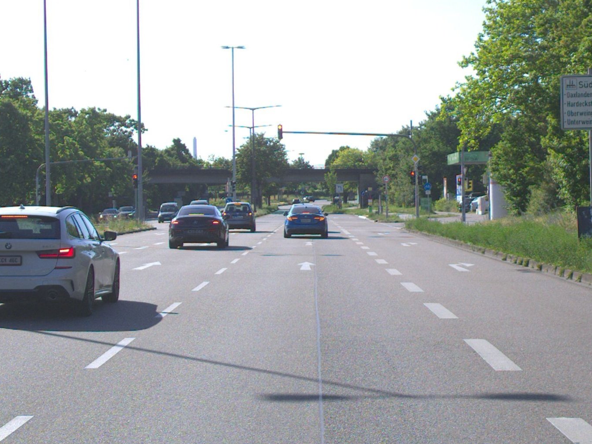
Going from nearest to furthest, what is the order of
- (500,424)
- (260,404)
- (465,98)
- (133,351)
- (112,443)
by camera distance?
(112,443) → (500,424) → (260,404) → (133,351) → (465,98)

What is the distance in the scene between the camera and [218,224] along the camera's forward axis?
48570 millimetres

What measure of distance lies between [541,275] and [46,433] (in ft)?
71.7

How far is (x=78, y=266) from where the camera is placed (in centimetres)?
1838

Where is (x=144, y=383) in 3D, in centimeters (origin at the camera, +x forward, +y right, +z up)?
(1242, -125, -132)

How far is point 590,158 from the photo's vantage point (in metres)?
55.8

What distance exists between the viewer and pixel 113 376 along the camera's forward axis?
1293 cm

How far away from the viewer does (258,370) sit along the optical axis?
13.3m

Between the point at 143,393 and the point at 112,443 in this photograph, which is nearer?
the point at 112,443

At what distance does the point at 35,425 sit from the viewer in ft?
32.8

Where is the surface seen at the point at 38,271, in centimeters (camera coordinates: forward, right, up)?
(1847, -317, -60)

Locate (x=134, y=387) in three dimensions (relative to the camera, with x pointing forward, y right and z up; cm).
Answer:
(1203, -130, -132)

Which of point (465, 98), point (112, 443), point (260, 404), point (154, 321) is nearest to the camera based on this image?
point (112, 443)

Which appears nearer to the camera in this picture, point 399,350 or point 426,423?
point 426,423

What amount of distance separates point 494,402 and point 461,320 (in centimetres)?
760

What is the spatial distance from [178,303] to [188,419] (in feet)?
38.5

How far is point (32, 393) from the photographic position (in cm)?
1169

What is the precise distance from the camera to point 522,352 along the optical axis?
15152mm

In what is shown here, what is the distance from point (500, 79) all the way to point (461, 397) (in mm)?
61846

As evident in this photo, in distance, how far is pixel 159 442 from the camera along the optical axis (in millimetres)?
9452

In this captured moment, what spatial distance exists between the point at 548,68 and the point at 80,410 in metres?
59.9

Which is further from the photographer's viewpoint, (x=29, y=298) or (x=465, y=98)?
(x=465, y=98)

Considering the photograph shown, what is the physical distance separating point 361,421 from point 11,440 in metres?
2.42
